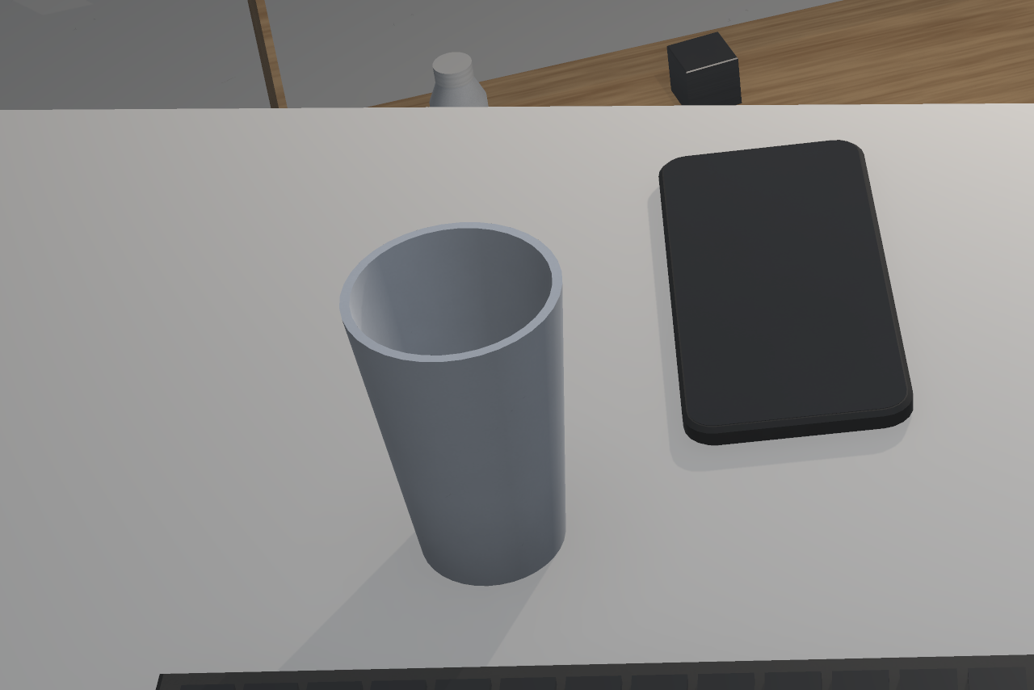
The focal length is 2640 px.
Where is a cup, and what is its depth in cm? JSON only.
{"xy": [472, 405], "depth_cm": 75.9}
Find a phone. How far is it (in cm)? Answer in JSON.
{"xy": [780, 295], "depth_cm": 89.6}
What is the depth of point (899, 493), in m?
0.825
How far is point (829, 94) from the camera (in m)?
2.097
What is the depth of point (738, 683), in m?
0.748
